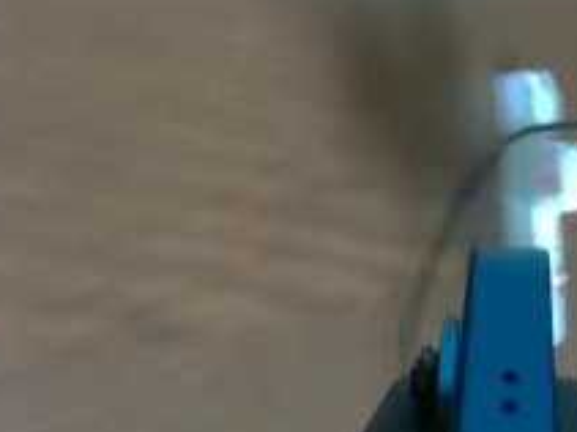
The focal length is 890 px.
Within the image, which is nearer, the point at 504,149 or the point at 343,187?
the point at 343,187

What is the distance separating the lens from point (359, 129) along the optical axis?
445 millimetres

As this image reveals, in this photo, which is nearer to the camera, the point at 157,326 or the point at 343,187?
the point at 157,326

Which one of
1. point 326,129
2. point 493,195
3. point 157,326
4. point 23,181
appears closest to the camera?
point 23,181

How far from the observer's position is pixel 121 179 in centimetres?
29.7

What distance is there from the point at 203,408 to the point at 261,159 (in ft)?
0.318

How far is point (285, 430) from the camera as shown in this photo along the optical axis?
37.6cm

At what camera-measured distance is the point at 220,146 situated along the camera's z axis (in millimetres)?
342

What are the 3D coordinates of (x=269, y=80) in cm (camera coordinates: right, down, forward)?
(-0.7, -5.6, 37.5)

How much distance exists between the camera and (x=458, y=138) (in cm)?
57.2

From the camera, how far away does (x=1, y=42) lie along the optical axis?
25.7 centimetres

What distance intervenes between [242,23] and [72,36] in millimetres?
93

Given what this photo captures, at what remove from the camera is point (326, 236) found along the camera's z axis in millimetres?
412

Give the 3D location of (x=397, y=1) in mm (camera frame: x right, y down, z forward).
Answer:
(61, -121, 495)

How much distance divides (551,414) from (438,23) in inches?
19.68

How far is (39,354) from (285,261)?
13.2 cm

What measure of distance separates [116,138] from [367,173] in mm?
183

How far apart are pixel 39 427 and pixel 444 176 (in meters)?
0.333

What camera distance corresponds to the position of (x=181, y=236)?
322mm

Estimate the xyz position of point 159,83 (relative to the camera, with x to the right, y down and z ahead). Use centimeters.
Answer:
(-4.2, -4.5, 31.4)

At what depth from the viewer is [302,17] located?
40.0cm

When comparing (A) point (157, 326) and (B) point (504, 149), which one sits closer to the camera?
(A) point (157, 326)

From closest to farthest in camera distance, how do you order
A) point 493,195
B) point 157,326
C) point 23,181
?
1. point 23,181
2. point 157,326
3. point 493,195
